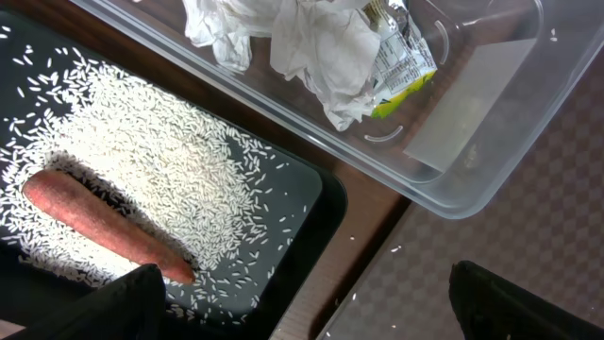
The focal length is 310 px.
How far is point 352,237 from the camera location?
0.854ft

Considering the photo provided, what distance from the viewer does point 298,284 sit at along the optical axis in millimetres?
240

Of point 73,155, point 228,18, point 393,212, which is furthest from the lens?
point 393,212

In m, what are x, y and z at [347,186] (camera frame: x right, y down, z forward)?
(0.035, 0.013, 0.249)

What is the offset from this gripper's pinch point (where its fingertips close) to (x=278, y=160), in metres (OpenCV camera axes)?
(-0.018, -0.042, 0.138)

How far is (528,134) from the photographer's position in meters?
0.148

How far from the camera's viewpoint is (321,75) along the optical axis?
19.8 centimetres

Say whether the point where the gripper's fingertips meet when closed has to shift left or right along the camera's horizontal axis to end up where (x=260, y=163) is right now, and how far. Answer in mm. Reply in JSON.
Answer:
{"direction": "left", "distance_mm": 32}

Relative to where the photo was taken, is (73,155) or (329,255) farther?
(329,255)

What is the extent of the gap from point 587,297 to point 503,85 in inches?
10.90

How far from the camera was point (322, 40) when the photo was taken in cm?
18.7

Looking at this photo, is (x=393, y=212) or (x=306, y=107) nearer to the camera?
(x=306, y=107)

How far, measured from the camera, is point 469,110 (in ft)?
0.633

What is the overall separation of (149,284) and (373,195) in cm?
19.4

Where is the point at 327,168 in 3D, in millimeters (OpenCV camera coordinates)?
(19, -2, 243)

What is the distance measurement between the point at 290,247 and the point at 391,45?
0.170 m

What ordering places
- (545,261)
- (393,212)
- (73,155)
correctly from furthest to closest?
(545,261) → (393,212) → (73,155)

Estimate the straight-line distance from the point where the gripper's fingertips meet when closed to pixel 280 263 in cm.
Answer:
16.7

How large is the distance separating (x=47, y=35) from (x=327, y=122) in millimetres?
193

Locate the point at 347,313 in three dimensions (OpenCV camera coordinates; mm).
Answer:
(39, 129, 276)

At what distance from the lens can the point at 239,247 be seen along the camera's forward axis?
247mm

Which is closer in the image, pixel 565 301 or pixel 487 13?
pixel 487 13

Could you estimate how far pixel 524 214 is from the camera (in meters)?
0.273

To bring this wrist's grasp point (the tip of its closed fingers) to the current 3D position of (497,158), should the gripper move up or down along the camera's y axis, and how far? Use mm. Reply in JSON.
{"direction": "up", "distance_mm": 40}

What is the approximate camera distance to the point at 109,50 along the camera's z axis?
205 mm

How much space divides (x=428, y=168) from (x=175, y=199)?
0.180 m

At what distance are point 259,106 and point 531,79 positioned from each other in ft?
0.527
